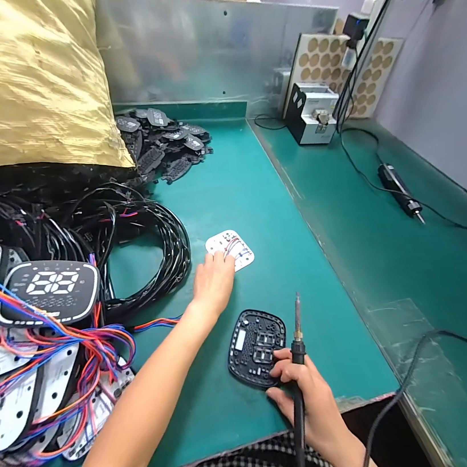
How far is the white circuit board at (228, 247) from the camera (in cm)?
48.1
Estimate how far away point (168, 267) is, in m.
0.398
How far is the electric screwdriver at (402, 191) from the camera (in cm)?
63.2
